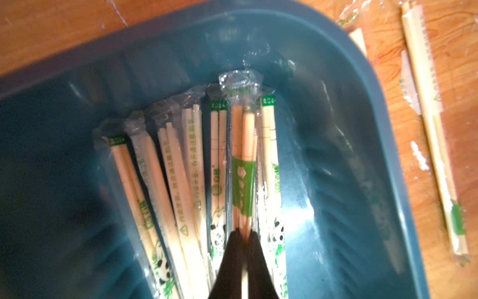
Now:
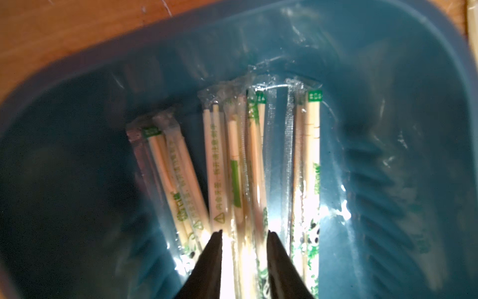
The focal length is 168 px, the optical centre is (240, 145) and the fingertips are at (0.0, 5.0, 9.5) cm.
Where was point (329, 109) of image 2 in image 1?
[285, 112]
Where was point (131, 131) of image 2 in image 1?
[97, 139]
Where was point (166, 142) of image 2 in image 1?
[132, 149]
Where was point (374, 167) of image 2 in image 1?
[328, 164]
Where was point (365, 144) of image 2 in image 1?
[318, 143]
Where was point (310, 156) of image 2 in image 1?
[268, 157]
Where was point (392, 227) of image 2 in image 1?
[349, 220]
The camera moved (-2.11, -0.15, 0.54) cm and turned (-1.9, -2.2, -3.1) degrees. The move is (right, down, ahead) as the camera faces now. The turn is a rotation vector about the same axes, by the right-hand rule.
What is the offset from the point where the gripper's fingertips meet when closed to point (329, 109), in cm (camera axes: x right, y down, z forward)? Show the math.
In image 1: (285, 112)
Lens distortion: small
Corrected for the turn = (285, 112) rotated by (1.9, 2.2, 3.1) degrees = (294, 108)
Parallax in x = 294 - 329 = -35 px
Pixels from centre = 294 - 240 = 54 px
Depth = (focal length * move right - pixels from centre * move ahead) / parallax = (168 * (-2.11) - 54 * 0.54) / (-35) = (-354.48 - 29.16) / (-35) = -383.64 / (-35) = 11.0 cm
Right of the camera = (x - centre x) * depth / focal length = (329 - 240) * 11.0 / 168 = 5.8 cm
Down from the camera = (y - centre y) * depth / focal length = (109 - 145) * 11.0 / 168 = -2.4 cm
Offset = (right, down, depth) - fingertips = (5.8, -2.4, 11.0) - (0.0, 5.0, 9.5) = (5.8, -7.4, 1.5) cm
Is that point where the fingertips would close? no
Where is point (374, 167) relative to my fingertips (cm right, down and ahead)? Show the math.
In image 1: (328, 164)
Lens distortion: small
Corrected for the turn = (328, 164) rotated by (1.9, 2.2, 3.1) degrees = (335, 164)
Parallax in x = 335 - 374 = -39 px
Pixels from centre = 335 - 240 = 95 px
Depth = (focal length * move right - pixels from centre * move ahead) / parallax = (168 * (-2.11) - 95 * 0.54) / (-39) = (-354.48 - 51.3) / (-39) = -405.78 / (-39) = 10.4 cm
Right of the camera = (x - centre x) * depth / focal length = (374 - 240) * 10.4 / 168 = 8.3 cm
Down from the camera = (y - centre y) * depth / focal length = (167 - 145) * 10.4 / 168 = 1.4 cm
Offset = (right, down, depth) - fingertips = (8.3, 1.4, 10.4) - (0.0, 5.0, 9.5) = (8.3, -3.6, 0.9) cm
Is that point where the fingertips would close? no
